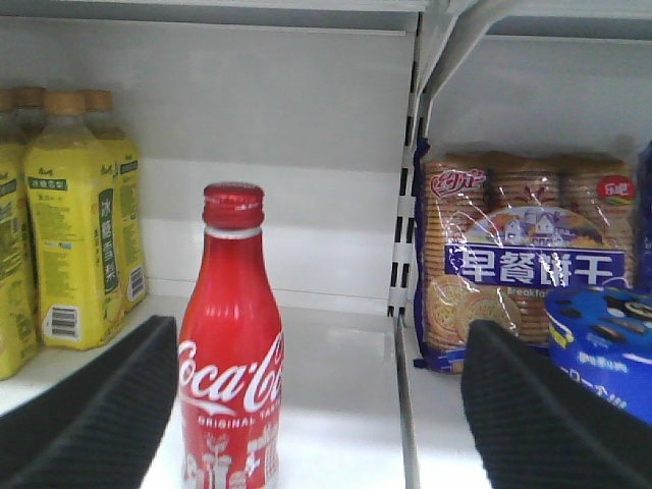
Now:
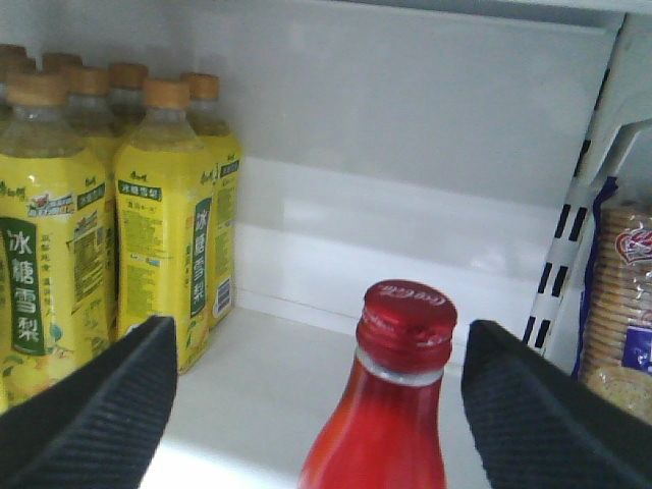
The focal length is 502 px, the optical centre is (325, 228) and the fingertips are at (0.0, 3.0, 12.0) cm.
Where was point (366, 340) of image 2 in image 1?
[209, 216]
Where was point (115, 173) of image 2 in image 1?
[25, 173]
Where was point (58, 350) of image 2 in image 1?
out of view
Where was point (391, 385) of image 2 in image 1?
[227, 241]
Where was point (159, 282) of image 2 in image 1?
[73, 263]
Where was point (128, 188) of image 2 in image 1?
[38, 183]
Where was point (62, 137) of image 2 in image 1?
out of view
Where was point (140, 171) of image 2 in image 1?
[46, 167]
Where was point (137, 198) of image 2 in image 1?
[45, 190]
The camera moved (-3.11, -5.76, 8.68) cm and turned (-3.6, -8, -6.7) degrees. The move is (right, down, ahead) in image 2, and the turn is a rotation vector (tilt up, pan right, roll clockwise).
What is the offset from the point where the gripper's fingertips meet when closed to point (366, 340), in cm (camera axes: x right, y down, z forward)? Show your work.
In image 1: (209, 216)
Lens distortion: small
With the camera's turn undone = (209, 216) rotated by (3.6, 8, 6.7) degrees = (284, 176)
Parallax in y = 176 - 340 = -164 px
Pixels from centre = 176 - 228 = -52 px
Depth = (focal length · move down - pixels from centre · move ahead) / parallax = (502 · (-5.76) - (-52) · 8.68) / (-164) = (-2891.52 - (-451.36)) / (-164) = -2440.16 / (-164) = 14.9 cm
Right of the camera = (x - centre x) · depth / focal length = (366 - 325) · 14.9 / 502 = 1.2 cm
Down from the camera = (y - centre y) · depth / focal length = (340 - 228) · 14.9 / 502 = 3.3 cm
Offset = (right, down, depth) - fingertips = (1.2, 3.3, 14.9) - (0.0, 3.0, 12.0) = (1.2, 0.3, 2.9) cm
Between the fingers? no
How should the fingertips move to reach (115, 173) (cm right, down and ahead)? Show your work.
In image 1: (25, 173)
Lens distortion: small
With the camera's turn undone = (25, 173) rotated by (3.6, 8, 6.7) degrees = (120, 117)
Parallax in y = 117 - 173 = -56 px
Pixels from centre = 117 - 228 = -111 px
Depth = (focal length · move down - pixels from centre · move ahead) / parallax = (502 · (-5.76) - (-111) · 8.68) / (-56) = (-2891.52 - (-963.48)) / (-56) = -1928.04 / (-56) = 34.4 cm
Right of the camera ≈ -14.3 cm
Down from the camera ≈ -3.7 cm
Offset = (right, down, depth) - fingertips = (-14.3, -3.7, 34.4) - (0.0, 3.0, 12.0) = (-14.3, -6.7, 22.4) cm
Between the fingers? no
